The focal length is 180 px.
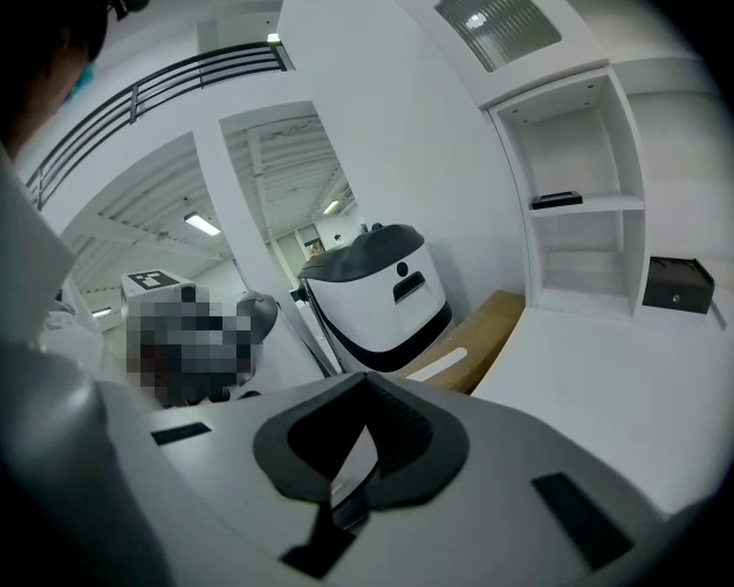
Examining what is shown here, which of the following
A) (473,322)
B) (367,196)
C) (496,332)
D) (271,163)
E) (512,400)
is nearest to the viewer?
(512,400)

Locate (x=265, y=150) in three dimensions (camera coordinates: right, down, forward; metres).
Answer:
(-1.179, -1.642, 1.540)

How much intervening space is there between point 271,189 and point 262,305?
2.958 metres

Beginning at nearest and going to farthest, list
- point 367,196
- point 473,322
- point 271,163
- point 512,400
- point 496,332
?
point 512,400, point 496,332, point 473,322, point 367,196, point 271,163

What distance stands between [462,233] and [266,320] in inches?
32.42

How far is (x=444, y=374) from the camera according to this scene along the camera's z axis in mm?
423

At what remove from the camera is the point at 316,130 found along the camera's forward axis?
5.377 feet

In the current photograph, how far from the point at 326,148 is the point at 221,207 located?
198.6 cm

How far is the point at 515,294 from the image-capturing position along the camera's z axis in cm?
56.1

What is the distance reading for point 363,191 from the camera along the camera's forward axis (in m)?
1.145

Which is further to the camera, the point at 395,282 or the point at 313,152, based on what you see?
the point at 313,152

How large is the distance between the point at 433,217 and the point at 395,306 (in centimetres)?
50.9

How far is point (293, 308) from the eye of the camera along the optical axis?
1121 mm

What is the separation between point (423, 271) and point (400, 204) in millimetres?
493

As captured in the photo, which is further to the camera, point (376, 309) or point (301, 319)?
point (301, 319)

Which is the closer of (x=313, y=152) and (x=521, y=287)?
(x=521, y=287)

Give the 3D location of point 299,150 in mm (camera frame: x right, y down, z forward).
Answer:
(-901, -1883, 1875)

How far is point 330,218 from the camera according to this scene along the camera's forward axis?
402.0cm

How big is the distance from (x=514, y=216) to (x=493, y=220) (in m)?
0.094

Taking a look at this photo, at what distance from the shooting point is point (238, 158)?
4.591ft

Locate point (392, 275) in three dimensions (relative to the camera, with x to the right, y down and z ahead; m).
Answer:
(0.088, -0.060, 0.601)

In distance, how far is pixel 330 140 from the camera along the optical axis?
1109mm

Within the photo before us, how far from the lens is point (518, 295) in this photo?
548 millimetres
